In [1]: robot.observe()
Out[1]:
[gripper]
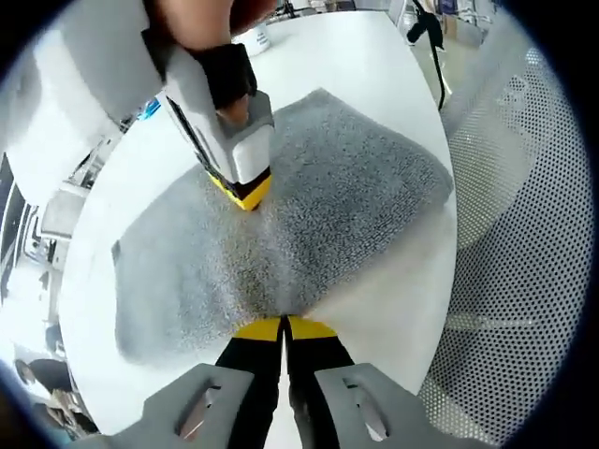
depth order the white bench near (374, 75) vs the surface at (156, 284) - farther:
the white bench near (374, 75)
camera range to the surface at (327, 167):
0.14 meters
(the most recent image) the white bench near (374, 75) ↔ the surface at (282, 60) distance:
0.23 meters
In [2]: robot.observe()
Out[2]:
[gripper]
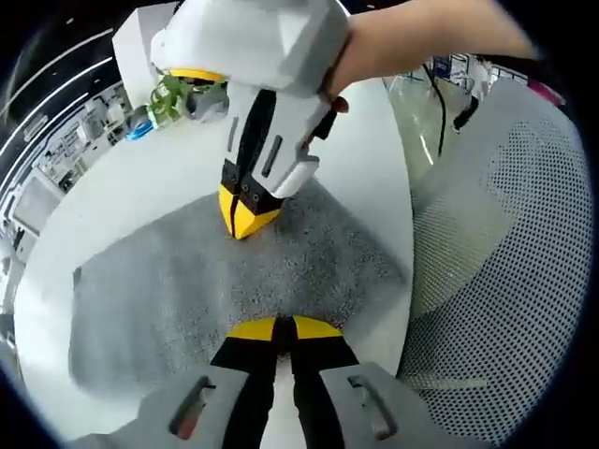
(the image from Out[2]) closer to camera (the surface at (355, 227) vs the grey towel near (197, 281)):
the grey towel near (197, 281)
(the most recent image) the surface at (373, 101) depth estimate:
0.45 meters
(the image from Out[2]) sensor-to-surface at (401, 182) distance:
0.21 meters
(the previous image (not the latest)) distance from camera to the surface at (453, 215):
0.12 meters
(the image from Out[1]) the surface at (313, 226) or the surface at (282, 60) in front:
the surface at (313, 226)
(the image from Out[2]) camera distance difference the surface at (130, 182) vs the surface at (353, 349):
0.19 meters
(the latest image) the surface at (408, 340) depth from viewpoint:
0.11 meters
